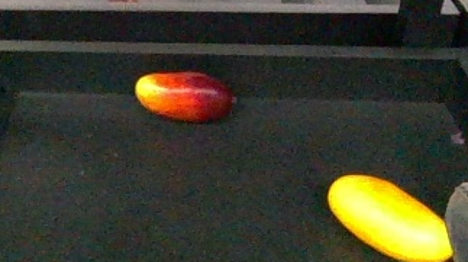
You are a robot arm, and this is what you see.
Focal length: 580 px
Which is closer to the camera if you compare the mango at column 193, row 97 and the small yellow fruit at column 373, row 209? the small yellow fruit
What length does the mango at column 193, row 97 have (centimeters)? 13.1 centimeters
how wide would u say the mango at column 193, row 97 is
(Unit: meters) 0.066 meters
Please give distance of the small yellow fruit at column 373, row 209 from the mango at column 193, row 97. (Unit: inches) 10.5 inches
